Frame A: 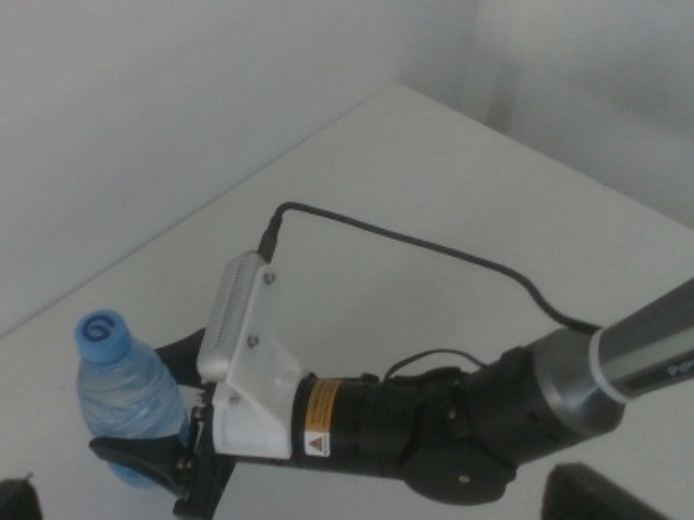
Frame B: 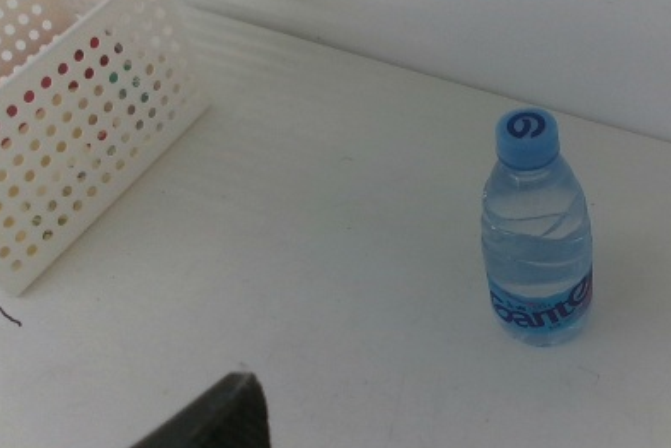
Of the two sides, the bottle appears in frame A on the left.
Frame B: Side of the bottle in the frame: right.
